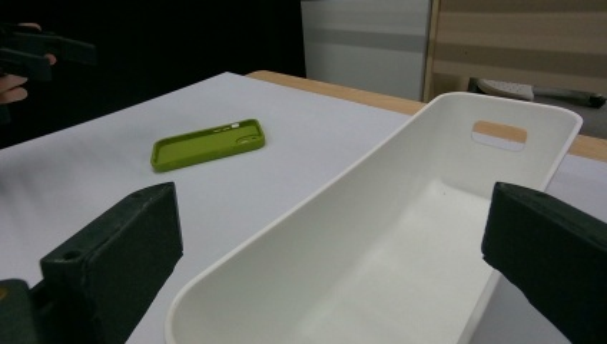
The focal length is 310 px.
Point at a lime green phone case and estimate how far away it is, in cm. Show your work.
Location: (191, 148)
Opposite edges: (151, 158), (263, 132)
Size in pixels = √((263 − 151)² + (158 − 132)²) = 115 px
Physical size ≈ 15.2 cm
Depth = focal length × physical size ÷ size in pixels = 310 × 15.2 ÷ 115 = 41.0 cm
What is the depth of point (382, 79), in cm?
162.0
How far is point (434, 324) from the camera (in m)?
0.199
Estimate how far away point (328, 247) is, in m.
0.203
